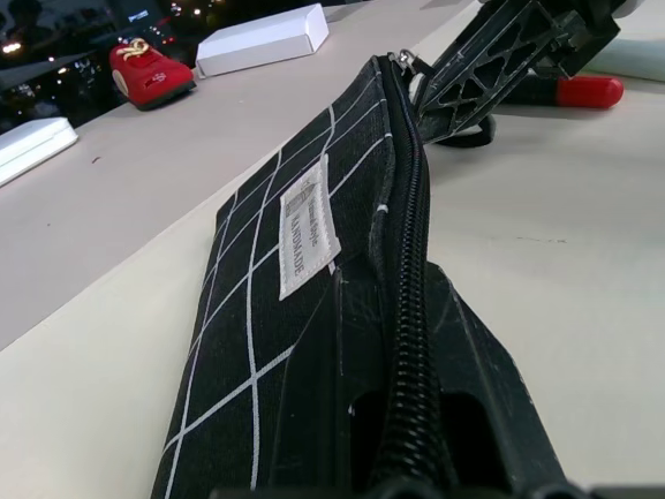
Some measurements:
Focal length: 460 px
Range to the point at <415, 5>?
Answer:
around 65 cm
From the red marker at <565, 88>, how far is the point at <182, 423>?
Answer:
around 28 cm
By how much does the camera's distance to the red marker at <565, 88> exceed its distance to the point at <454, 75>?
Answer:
around 7 cm
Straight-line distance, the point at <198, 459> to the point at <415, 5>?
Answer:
around 68 cm
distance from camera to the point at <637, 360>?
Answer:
around 14 cm
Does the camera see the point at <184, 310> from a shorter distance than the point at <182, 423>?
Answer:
nope
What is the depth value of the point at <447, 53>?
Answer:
around 21 cm
